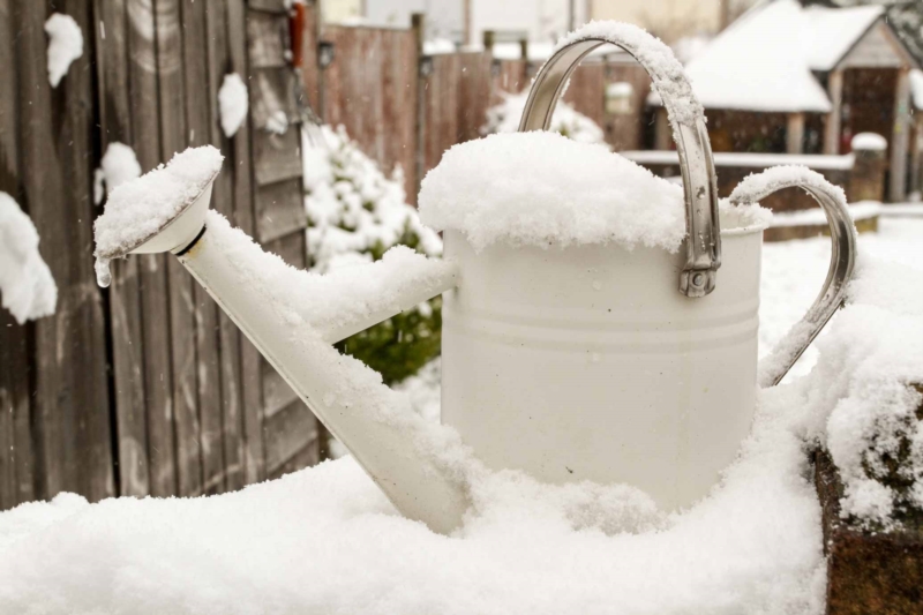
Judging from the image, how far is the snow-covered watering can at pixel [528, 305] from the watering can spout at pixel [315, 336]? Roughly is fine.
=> ~0.13 meters
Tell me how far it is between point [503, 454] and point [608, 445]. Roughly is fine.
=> ~0.06 meters
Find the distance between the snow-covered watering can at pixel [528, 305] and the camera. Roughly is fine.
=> ~0.80 meters
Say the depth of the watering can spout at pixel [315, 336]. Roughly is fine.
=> ~0.79 meters
